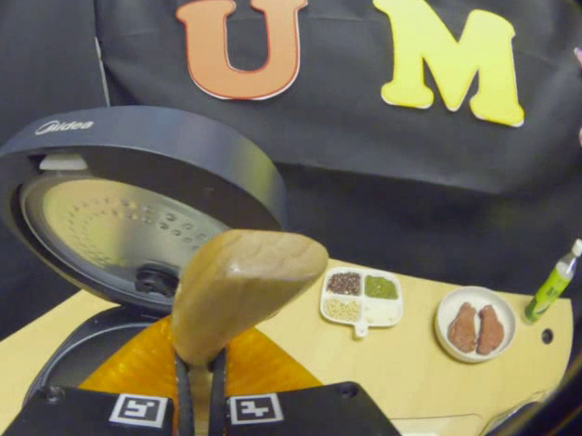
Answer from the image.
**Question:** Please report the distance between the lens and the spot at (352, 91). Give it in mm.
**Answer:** It's roughly 593 millimeters from the lens.

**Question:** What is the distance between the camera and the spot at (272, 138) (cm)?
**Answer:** 66.5 centimeters from the camera.

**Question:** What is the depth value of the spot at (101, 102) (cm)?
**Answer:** That's 61.1 centimeters.

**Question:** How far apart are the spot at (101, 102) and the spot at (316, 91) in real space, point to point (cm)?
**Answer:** Around 55.4 centimeters.

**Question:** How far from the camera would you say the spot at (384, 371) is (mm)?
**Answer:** It's about 417 millimeters away.

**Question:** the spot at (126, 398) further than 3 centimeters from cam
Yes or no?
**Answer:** yes

